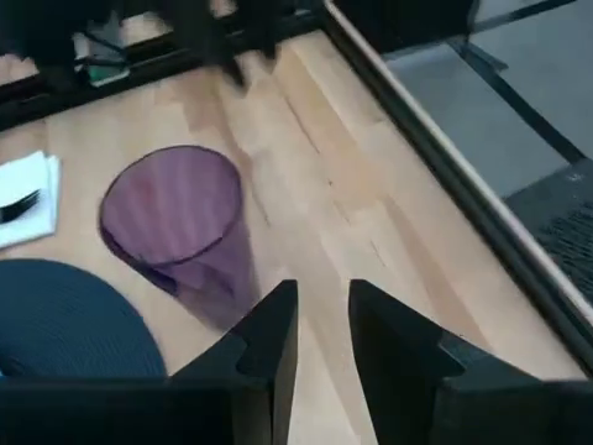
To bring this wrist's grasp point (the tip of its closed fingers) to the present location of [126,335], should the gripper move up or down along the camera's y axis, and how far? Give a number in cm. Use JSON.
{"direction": "down", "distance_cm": 8.3}

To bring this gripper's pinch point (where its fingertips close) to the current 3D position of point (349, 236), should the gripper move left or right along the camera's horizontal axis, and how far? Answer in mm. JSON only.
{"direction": "right", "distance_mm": 45}

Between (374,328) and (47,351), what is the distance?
0.376m

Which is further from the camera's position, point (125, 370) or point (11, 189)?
point (11, 189)

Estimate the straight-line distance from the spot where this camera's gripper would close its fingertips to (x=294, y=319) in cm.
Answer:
2.6

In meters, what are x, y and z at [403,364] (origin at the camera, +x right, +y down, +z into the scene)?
(0.019, 0.025, 0.070)

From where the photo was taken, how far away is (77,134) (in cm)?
51.3

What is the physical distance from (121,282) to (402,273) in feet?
0.889

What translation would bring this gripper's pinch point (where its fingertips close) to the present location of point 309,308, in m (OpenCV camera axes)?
(0.004, 0.058, 0.253)

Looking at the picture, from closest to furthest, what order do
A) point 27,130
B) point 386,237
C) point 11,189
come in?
point 386,237 → point 11,189 → point 27,130

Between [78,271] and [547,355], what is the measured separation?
43.2 centimetres

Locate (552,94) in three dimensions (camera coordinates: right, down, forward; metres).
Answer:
(1.008, -0.503, 1.601)

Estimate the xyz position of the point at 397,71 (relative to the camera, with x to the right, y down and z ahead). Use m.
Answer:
(0.432, -0.651, 1.740)

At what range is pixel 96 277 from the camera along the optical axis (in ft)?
1.283

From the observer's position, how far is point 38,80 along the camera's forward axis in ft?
1.786

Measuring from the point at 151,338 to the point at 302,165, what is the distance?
239 millimetres

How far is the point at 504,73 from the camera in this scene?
1.686m

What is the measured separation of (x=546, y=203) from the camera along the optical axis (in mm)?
656

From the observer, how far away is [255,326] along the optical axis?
74 millimetres

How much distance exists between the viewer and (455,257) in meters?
0.379

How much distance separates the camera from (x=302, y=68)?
548 mm

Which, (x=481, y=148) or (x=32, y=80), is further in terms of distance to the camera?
(x=481, y=148)

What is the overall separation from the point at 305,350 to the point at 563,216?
522 millimetres

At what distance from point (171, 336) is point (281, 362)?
32.4 cm

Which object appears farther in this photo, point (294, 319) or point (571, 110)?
point (571, 110)

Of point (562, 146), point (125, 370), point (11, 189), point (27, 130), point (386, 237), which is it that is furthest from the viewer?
point (562, 146)

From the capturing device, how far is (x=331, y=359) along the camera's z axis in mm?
337
